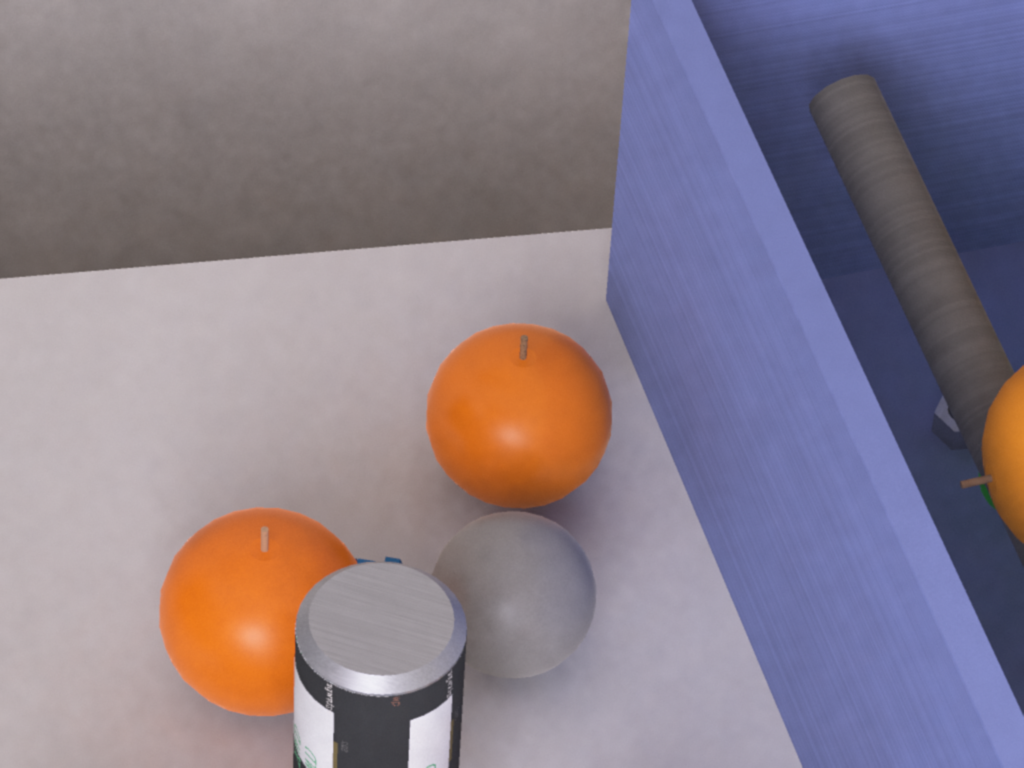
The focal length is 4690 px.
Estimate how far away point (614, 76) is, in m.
2.018
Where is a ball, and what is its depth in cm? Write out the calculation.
Location: (519, 592)
Endpoints: (491, 514), (549, 669)
Apparent size = √((549 − 491)² + (669 − 514)²) = 165 px
True size ≈ 5.6 cm
Depth = focal length × true size / apparent size = 4690 × 5.6 / 165 = 159.2 cm
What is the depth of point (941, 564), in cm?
142.4
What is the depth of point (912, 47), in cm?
165.6
